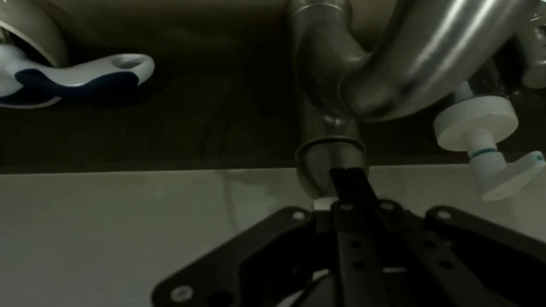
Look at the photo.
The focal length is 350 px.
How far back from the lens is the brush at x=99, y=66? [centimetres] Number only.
30.3
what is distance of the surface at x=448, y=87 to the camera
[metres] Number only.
0.110
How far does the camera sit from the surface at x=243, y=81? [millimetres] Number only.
362
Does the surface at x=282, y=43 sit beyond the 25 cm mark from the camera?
Yes
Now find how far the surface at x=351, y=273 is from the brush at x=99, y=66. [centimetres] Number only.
29.4
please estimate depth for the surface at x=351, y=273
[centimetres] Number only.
8.5
